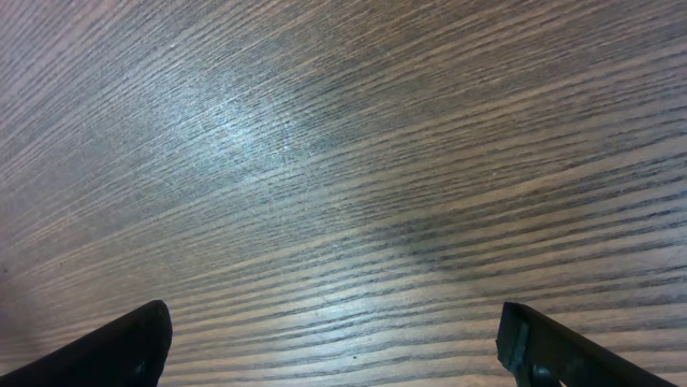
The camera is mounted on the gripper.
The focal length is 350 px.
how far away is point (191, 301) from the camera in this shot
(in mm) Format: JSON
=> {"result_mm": 186}
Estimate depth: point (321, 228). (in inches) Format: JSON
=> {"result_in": 5.6}
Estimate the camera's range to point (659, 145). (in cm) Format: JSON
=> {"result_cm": 9.5}
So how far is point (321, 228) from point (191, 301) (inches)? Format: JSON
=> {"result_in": 3.7}
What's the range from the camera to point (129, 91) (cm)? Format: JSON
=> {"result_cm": 15.8}
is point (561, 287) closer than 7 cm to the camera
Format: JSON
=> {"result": false}
